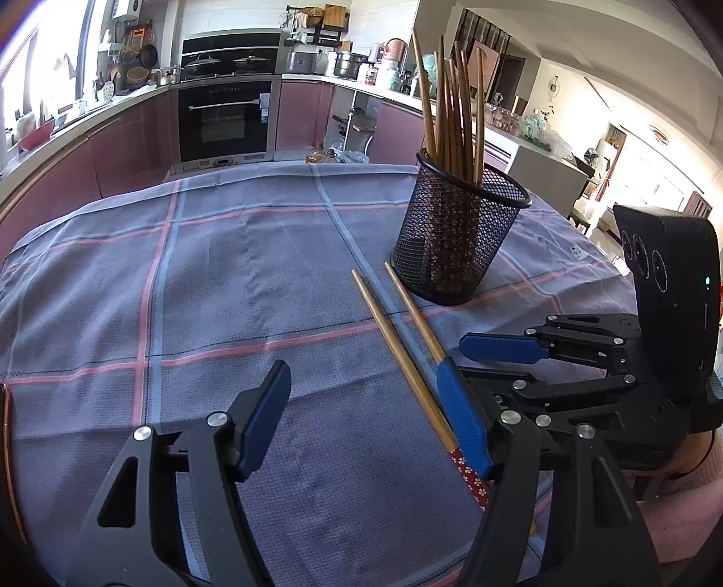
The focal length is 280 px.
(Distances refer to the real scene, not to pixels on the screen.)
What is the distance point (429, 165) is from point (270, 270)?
0.433 ft

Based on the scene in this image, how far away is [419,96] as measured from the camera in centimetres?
110.2

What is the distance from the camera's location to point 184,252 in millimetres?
189

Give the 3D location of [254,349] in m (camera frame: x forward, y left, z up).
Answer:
(0.150, 0.063, -0.033)

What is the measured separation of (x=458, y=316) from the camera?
0.202 meters

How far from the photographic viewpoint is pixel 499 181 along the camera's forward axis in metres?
0.196

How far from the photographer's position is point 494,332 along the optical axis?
0.641 feet

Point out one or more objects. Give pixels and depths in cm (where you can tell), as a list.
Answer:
- mesh holder (457,244)
- oven (226,118): 165.1 cm
- grey-blue checked tablecloth (204,280): 17.5 cm

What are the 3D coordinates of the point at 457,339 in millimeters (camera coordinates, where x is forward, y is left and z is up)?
(185, -65, -33)

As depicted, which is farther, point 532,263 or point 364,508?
point 532,263

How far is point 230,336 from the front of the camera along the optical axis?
152 millimetres

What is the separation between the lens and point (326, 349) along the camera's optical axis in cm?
16.1

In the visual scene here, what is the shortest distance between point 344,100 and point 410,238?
6.100 ft

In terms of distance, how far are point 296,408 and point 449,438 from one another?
3.27 inches

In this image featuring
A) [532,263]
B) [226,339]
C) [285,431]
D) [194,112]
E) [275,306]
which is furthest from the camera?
[194,112]

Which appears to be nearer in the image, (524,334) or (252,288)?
(524,334)

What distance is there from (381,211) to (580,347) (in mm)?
231

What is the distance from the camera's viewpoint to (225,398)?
0.408 ft
